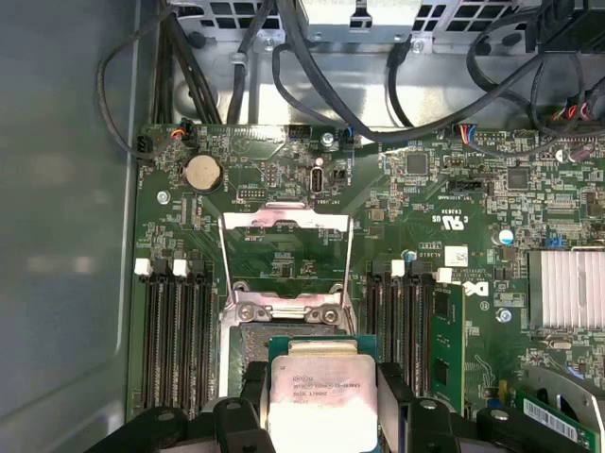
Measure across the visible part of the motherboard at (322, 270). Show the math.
Real size: about 25.0 cm
Edges: (135, 270), (598, 272)
Apparent size = sqrt((598 - 135)^2 + (272 - 270)^2) = 463 px
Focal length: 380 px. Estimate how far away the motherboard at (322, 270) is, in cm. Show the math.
Distance = focal length * real size / apparent size = 380 * 25.0 / 463 = 20.5 cm
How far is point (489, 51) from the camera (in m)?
0.23
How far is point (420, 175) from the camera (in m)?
0.21
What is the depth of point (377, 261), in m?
0.20
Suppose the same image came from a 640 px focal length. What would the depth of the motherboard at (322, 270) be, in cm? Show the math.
Distance = focal length * real size / apparent size = 640 * 25.0 / 463 = 34.6 cm
